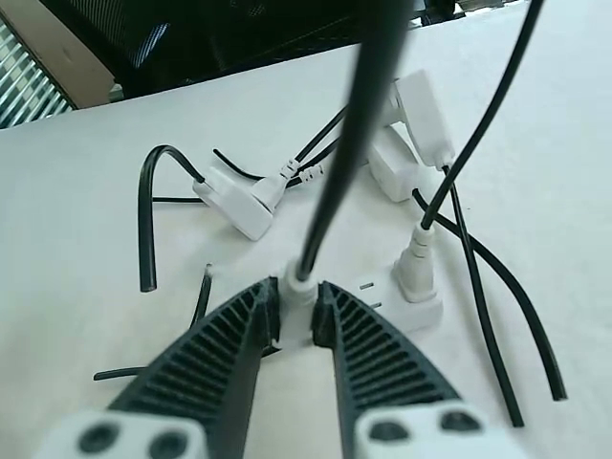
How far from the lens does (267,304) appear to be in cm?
12.0

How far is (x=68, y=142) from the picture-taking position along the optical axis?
40.1 cm

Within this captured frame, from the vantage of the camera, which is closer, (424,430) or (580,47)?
(424,430)

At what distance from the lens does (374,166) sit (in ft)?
0.917

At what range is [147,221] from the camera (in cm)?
15.3

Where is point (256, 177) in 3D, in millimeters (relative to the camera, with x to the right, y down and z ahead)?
(-42, -38, 312)

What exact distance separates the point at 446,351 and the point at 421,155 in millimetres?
105

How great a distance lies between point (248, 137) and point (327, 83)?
3.36 inches

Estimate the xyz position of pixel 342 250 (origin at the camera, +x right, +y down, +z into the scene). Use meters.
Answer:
(0.017, 0.012, 0.257)

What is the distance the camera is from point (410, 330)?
214 mm

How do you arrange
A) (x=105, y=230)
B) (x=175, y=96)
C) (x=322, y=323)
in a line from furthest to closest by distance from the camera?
(x=175, y=96) > (x=105, y=230) > (x=322, y=323)

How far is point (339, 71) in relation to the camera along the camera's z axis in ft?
1.243

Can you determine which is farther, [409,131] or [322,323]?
[409,131]

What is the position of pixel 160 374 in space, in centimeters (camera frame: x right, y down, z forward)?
(-3.2, 3.0, 8.9)

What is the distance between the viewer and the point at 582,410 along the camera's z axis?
18.0cm

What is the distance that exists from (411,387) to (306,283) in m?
0.047

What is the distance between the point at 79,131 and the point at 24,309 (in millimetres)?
197

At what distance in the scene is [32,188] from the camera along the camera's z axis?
1.200ft

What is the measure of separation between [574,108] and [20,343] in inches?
15.13

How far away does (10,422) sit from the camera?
23.1cm

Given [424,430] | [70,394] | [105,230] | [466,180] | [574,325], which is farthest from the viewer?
[105,230]

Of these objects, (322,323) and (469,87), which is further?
(469,87)

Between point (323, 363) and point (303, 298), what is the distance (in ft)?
0.330
